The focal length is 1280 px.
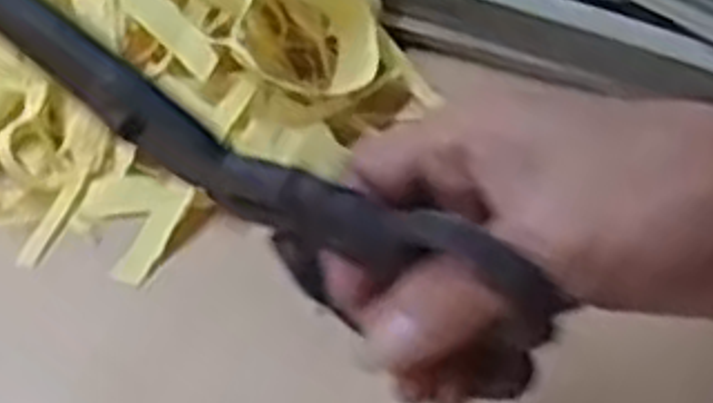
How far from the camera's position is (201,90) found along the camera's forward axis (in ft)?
1.495

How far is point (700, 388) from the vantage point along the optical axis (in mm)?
360

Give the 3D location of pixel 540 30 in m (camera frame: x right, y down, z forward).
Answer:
(0.070, -0.065, 0.488)

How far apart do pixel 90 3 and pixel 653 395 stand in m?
0.234

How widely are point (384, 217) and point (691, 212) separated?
72mm

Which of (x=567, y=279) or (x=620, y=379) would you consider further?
(x=620, y=379)

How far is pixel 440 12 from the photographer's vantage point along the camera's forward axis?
0.499m

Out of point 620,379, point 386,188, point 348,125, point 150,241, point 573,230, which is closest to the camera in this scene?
point 573,230

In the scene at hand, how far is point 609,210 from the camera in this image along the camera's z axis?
282 millimetres

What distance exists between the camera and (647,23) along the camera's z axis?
0.480m

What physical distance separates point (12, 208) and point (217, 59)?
88 mm

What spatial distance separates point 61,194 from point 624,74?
213 mm

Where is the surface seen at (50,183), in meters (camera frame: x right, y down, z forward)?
(-0.105, -0.006, 0.435)

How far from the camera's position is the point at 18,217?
436mm

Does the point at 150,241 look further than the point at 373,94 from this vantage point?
No

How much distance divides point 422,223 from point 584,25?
0.217 meters

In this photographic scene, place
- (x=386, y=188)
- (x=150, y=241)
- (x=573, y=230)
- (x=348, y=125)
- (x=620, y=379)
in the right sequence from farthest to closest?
(x=348, y=125), (x=150, y=241), (x=620, y=379), (x=386, y=188), (x=573, y=230)

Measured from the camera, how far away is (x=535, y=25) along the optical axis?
1.599 feet

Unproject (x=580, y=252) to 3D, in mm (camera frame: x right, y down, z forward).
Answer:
(49, 11, 284)

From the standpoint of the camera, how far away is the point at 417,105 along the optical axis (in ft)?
1.598

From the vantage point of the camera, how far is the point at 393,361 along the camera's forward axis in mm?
308

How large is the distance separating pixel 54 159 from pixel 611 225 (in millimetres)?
232

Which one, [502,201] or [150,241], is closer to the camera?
[502,201]
